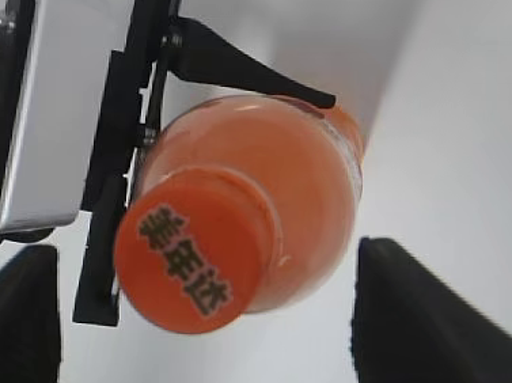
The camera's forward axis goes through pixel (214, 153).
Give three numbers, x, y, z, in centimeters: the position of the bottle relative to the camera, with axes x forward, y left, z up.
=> (12.3, -0.4, -1.3)
